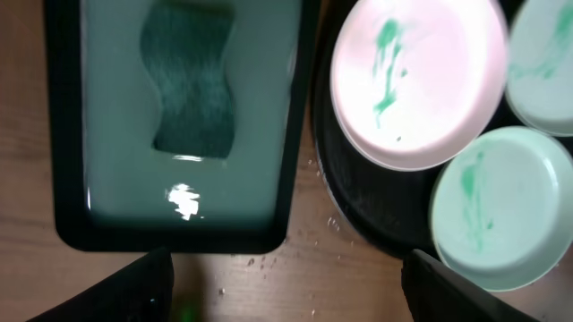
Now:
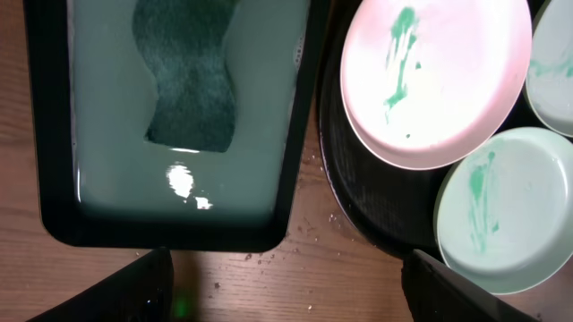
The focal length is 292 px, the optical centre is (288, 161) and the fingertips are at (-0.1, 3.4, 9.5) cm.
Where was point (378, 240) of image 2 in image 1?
[376, 241]
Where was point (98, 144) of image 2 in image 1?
[107, 155]
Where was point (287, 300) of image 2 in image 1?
[291, 304]
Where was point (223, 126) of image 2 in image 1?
[223, 134]
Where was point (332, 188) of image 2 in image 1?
[329, 191]
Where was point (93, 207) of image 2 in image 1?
[102, 215]
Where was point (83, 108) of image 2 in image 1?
[94, 122]
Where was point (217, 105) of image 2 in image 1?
[217, 115]
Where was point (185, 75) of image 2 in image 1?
[187, 87]
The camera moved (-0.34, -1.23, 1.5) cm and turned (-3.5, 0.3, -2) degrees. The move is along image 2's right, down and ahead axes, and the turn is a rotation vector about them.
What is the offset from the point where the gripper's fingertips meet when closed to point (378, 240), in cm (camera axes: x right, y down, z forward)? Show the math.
In image 1: (376, 241)
Lens distortion: small
Without the rotation = (376, 241) rotated by (3.5, -0.3, 2) degrees = (371, 225)
Disparity in y = 225 - 240 = -15 px
Pixels from centre = 225 - 161 = 64 px
Depth = (focal length · move down - pixels from centre · move ahead) / disparity = (292 · (-1.23) - 64 · 1.5) / (-15) = (-359.16 - 96) / (-15) = -455.16 / (-15) = 30.3 cm
Right of the camera = (x - centre x) · depth / focal length = (378 - 288) · 30.3 / 292 = 9.3 cm
Down from the camera = (y - centre y) · depth / focal length = (240 - 161) · 30.3 / 292 = 8.2 cm
From the fingertips = (right, down, depth) - fingertips = (9.3, 8.2, 30.3) - (-0.1, 3.4, 9.5) = (9.4, 4.8, 20.8) cm
If I closed now, would that point be between the fingertips? no
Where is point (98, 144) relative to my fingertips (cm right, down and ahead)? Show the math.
In image 1: (107, 155)
Lens distortion: small
Without the rotation = (107, 155) rotated by (3.5, -0.3, 2) degrees = (105, 131)
Disparity in y = 131 - 144 = -13 px
Pixels from centre = 131 - 161 = -30 px
Depth = (focal length · move down - pixels from centre · move ahead) / disparity = (292 · (-1.23) - (-30) · 1.5) / (-13) = (-359.16 - (-45)) / (-13) = -314.16 / (-13) = 24.2 cm
Right of the camera ≈ -16.0 cm
Down from the camera ≈ -1.5 cm
From the fingertips = (right, down, depth) - fingertips = (-16.0, -1.5, 24.2) - (-0.1, 3.4, 9.5) = (-15.9, -4.9, 14.7) cm
If I closed now, would that point be between the fingertips? no
